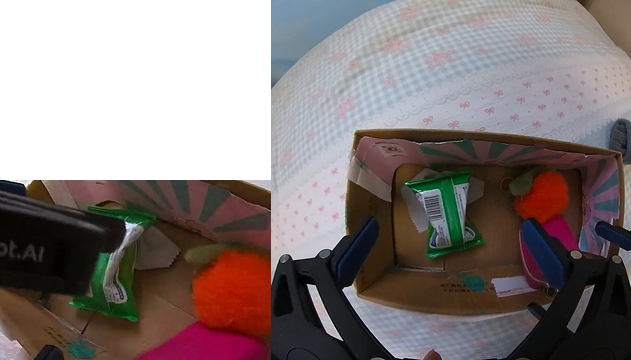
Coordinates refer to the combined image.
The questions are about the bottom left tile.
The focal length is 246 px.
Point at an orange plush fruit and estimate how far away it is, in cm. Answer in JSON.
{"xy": [239, 291], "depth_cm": 16.0}
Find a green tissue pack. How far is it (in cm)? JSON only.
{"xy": [114, 281], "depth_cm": 21.3}
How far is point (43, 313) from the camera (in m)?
0.23
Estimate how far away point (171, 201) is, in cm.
20.8
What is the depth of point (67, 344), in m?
0.19
